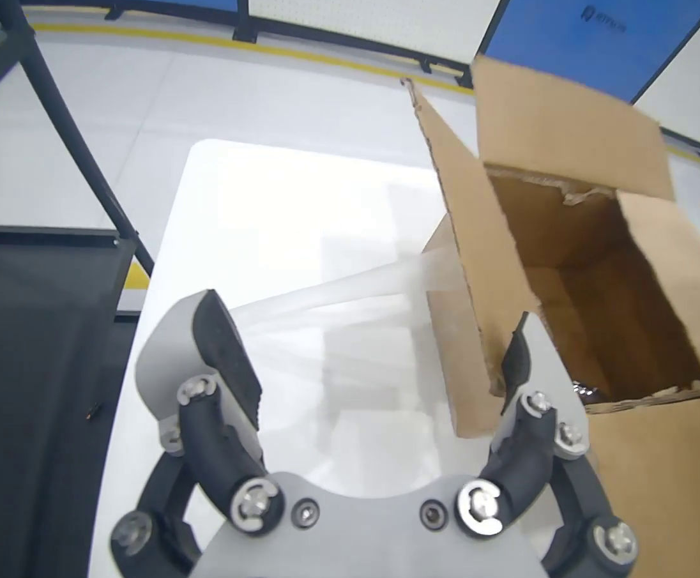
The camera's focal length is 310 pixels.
Measured from the camera, the surface at (382, 53) is 2.05 metres away.
The estimated depth of the surface at (392, 244) from the camera is 0.43 metres.
The camera depth at the surface at (161, 491) is 0.07 metres.
